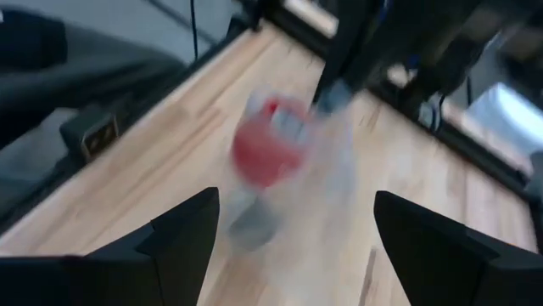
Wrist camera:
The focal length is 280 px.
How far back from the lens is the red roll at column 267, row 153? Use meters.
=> approx. 0.179 meters
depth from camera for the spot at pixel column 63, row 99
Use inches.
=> approx. 21.7 inches
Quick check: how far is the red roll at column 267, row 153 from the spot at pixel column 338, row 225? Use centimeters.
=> approx. 25.5 centimeters
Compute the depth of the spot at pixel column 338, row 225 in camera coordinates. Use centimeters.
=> approx. 39.2 centimeters
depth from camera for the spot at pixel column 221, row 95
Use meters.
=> approx. 0.432 meters
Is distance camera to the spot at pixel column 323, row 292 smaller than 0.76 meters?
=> yes
